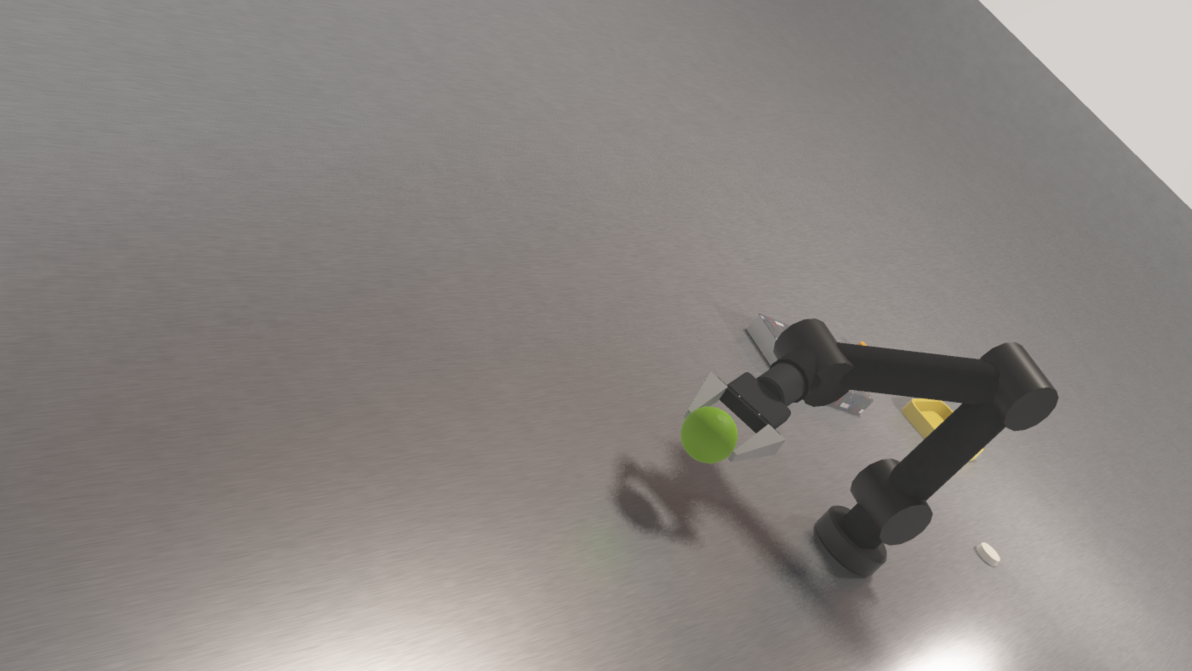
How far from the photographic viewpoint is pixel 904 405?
133.19 inches

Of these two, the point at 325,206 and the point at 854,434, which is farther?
the point at 854,434

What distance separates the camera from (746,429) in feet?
9.278

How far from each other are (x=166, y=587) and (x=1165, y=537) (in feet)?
8.537

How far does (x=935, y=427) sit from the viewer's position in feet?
11.147

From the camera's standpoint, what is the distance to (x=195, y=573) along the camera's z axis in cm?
173.4

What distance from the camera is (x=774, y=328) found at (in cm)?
312.1

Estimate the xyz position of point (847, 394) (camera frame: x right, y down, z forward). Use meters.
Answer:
(0.393, 0.092, 3.139)

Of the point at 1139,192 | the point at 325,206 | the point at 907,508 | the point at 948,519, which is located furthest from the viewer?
the point at 1139,192

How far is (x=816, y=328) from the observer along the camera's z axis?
263.2 centimetres

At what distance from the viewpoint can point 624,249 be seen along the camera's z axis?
119.78 inches

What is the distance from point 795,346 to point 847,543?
0.280m

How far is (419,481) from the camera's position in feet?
6.917

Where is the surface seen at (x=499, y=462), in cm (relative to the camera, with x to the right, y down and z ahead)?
(-10.9, 14.3, 225.9)

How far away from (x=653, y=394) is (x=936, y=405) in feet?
2.976

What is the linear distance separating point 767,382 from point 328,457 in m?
0.709

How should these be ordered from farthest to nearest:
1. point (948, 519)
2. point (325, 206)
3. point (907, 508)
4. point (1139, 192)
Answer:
1. point (1139, 192)
2. point (948, 519)
3. point (907, 508)
4. point (325, 206)

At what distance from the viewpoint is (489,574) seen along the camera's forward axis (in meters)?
2.062

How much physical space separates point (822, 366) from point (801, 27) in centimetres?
266.5

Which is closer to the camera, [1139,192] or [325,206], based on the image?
[325,206]

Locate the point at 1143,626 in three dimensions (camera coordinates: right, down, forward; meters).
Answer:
(0.913, 0.485, 3.357)

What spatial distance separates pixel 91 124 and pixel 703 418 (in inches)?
30.92

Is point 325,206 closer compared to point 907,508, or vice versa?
point 325,206
